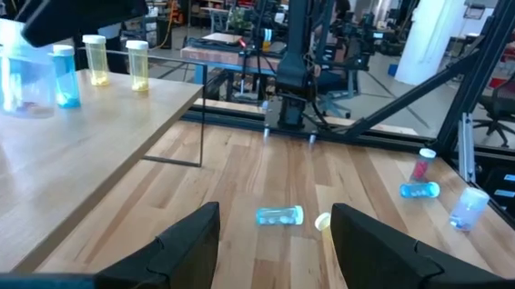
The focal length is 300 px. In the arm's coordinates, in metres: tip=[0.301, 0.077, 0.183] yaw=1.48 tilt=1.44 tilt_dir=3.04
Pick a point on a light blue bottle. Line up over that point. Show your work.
Light blue bottle: at (278, 215)
Spot straight below the gripper: below the picture
Error right in the picture ≈ 0.044 m
Error up in the picture ≈ 0.248 m
Picture right, in the arm's axes = (cos(yaw), sin(yaw)) = (cos(1.48), sin(1.48)) = (0.091, 0.996)
Picture up, in the arm's axes = (-sin(yaw), cos(yaw)) = (-0.996, 0.091)
Move = error right × picture right + error up × picture up = 0.044 × (0.091, 0.996) + 0.248 × (-0.996, 0.091) = (-0.243, 0.066) m
Target = tip + move = (0.301, 0.077) + (-0.243, 0.066) = (0.058, 0.143) m
Distance to move = √((-0.243)² + 0.066²) = 0.252 m
Lined up already (within 0.02 m)? 0.252 ≥ 0.02, so no
